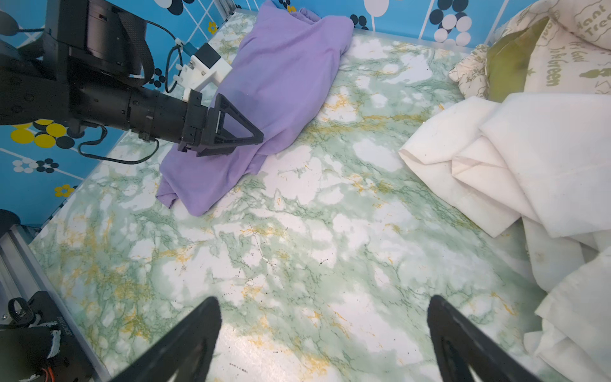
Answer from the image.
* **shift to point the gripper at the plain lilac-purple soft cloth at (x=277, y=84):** left 3.4 in; up 2.5 in
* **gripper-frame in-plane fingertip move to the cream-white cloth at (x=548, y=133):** right 9.7 in; up 1.3 in
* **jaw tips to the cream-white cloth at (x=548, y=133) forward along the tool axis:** 6.4 in
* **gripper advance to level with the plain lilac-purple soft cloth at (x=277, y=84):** 17.0 in
